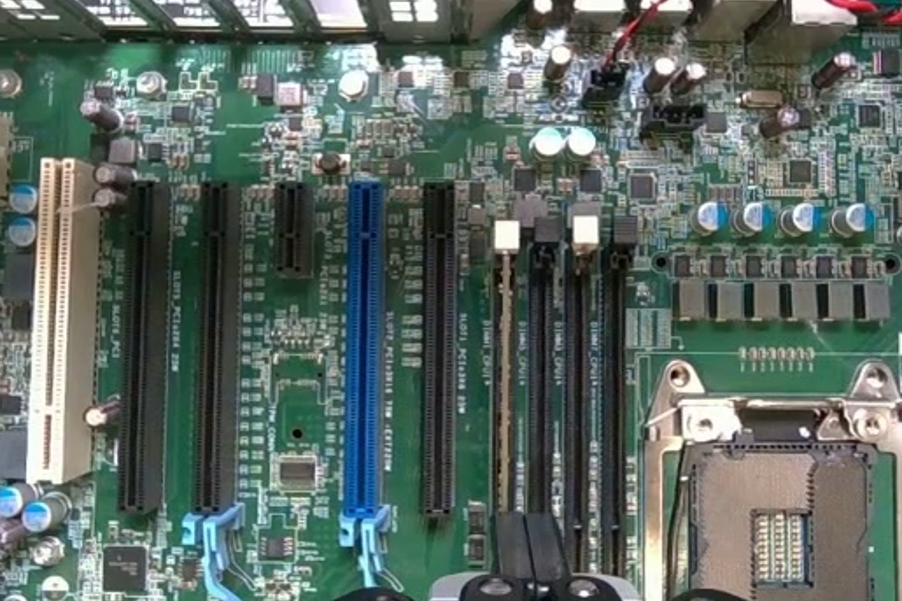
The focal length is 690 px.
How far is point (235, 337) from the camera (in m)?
0.194
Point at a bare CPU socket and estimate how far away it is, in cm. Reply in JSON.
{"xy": [782, 512], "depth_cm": 19.2}
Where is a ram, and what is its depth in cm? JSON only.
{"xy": [503, 374], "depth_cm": 18.7}
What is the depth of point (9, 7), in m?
0.179
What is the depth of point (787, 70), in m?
0.201
